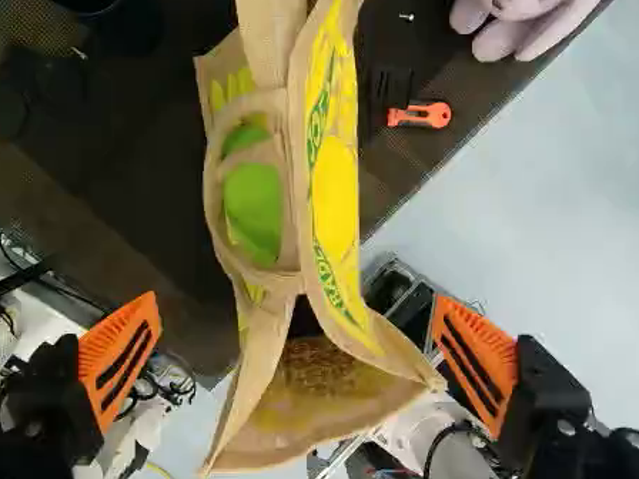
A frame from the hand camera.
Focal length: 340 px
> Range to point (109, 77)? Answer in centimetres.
46.0
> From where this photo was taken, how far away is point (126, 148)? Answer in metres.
0.484
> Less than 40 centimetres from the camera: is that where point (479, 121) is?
No
